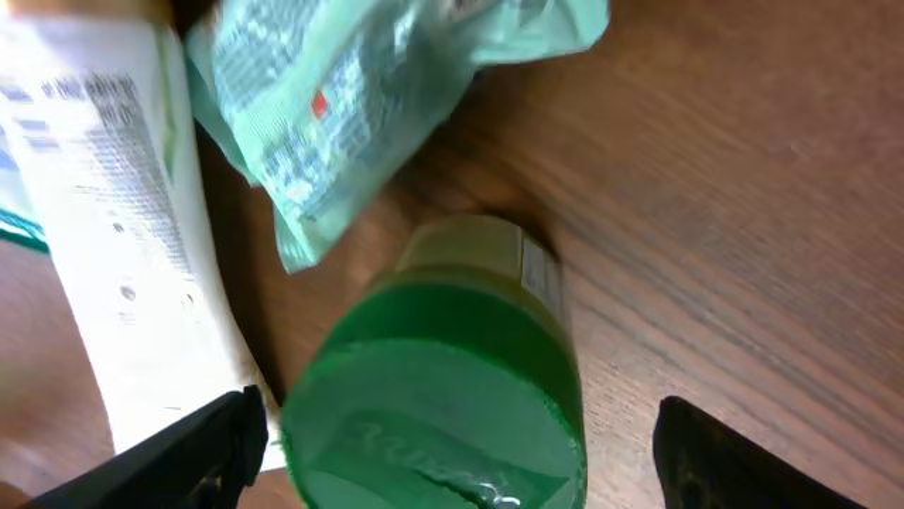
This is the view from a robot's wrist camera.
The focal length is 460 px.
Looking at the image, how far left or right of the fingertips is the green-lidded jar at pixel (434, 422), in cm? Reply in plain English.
0.2 cm left to line up with the green-lidded jar at pixel (434, 422).
